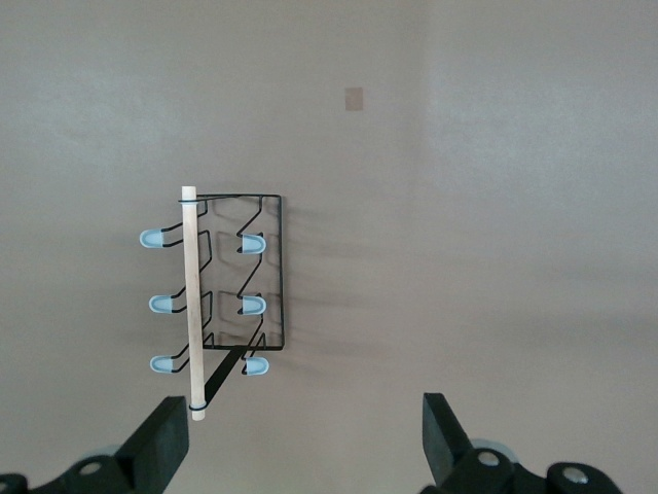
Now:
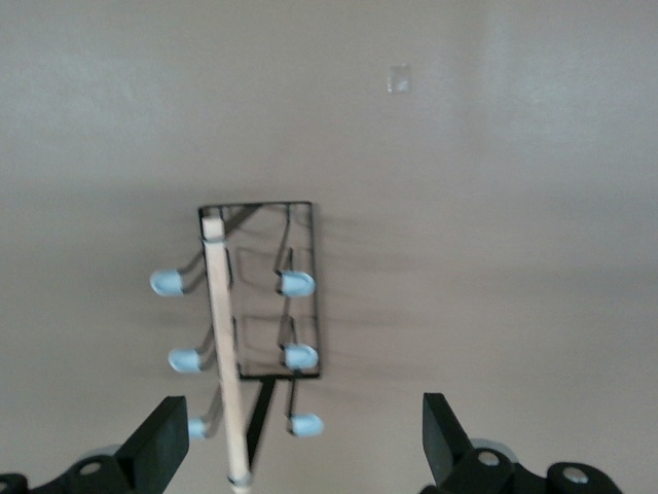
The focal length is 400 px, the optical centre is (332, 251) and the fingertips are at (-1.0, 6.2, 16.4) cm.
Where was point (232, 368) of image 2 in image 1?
[197, 308]
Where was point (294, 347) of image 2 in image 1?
[251, 298]
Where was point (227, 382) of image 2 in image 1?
[192, 318]
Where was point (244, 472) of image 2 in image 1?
[200, 400]
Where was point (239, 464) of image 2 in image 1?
[197, 392]
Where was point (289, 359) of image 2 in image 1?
[245, 306]
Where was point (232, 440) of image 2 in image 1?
[194, 370]
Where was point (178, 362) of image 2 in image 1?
[156, 305]
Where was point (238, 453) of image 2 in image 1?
[197, 382]
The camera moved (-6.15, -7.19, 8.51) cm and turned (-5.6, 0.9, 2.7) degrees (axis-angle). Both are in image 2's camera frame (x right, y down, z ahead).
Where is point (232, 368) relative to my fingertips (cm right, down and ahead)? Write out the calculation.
In image 1: (197, 308)
Lens distortion: small
Without the rotation = (197, 308) rotated by (5.6, -0.9, -2.7) degrees = (193, 275)
Parallax in y = 275 − 368 = -93 px
Pixels from centre = 275 − 251 = 24 px
Depth = (focal length × move down − pixels from centre × move ahead) ÷ parallax = (400 × (-7.19) − 24 × 8.51) ÷ (-93) = (-2876 − 204.24) ÷ (-93) = -3080.24 ÷ (-93) = 33.1 cm
Right of the camera = (x − centre x) × depth ÷ focal length = (232 − 332) × 33.1 ÷ 400 = -8.3 cm
Down from the camera = (y − centre y) × depth ÷ focal length = (368 − 251) × 33.1 ÷ 400 = 9.7 cm
From the fingertips = (right, down, depth) − fingertips = (-8.3, 9.7, 33.1) − (-1.0, 6.2, 16.4) = (-7.3, 3.5, 16.7) cm
Between the fingers? no
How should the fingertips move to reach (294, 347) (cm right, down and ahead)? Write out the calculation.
In image 1: (251, 298)
Lens distortion: small
Without the rotation = (251, 298) rotated by (5.6, -0.9, -2.7) degrees = (246, 263)
Parallax in y = 263 − 347 = -84 px
Pixels from centre = 263 − 251 = 12 px
Depth = (focal length × move down − pixels from centre × move ahead) ÷ parallax = (400 × (-7.19) − 12 × 8.51) ÷ (-84) = (-2876 − 102.12) ÷ (-84) = -2978.12 ÷ (-84) = 35.5 cm
Right of the camera = (x − centre x) × depth ÷ focal length = (294 − 332) × 35.5 ÷ 400 = -3.4 cm
Down from the camera = (y − centre y) × depth ÷ focal length = (347 − 251) × 35.5 ÷ 400 = 8.5 cm
From the fingertips = (right, down, depth) − fingertips = (-3.4, 8.5, 35.5) − (-1.0, 6.2, 16.4) = (-2.4, 2.3, 19.1) cm
Between the fingers? no
